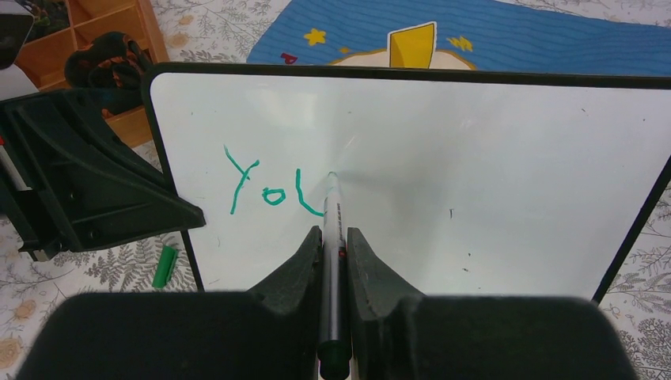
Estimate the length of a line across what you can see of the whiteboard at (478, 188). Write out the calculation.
Real size ≈ 28.8 cm
Edges: (174, 180), (648, 193)
Size in the image = √((648 − 174)² + (193 − 180)²) = 474 px
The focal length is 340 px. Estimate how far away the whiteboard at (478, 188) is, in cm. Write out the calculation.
Depth = focal length × real size ÷ size in the image = 340 × 28.8 ÷ 474 = 20.7 cm
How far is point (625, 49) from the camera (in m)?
0.365
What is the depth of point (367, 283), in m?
0.087
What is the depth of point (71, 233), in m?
0.221
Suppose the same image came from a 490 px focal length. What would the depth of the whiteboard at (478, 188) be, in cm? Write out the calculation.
Depth = focal length × real size ÷ size in the image = 490 × 28.8 ÷ 474 = 29.8 cm
